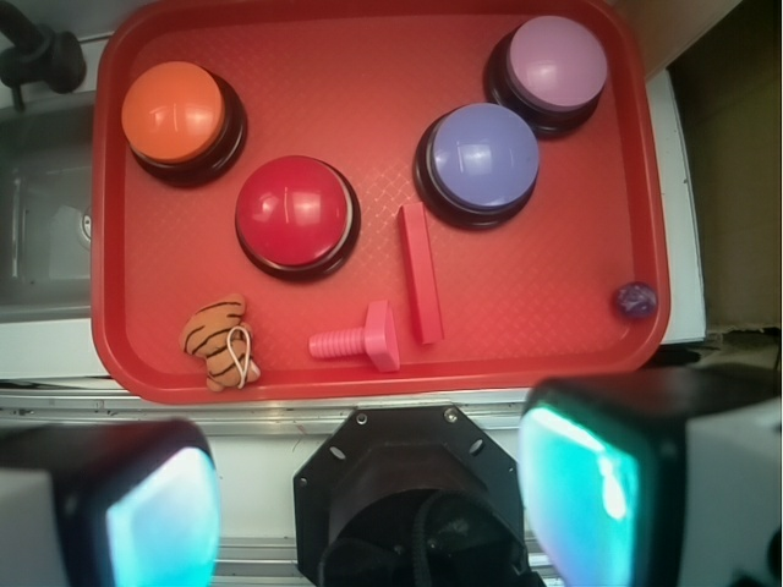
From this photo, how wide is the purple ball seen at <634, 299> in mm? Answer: 31mm
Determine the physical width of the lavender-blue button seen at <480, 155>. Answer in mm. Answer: 75mm
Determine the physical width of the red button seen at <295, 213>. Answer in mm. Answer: 81mm
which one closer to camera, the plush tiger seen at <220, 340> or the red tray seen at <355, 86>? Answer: the plush tiger
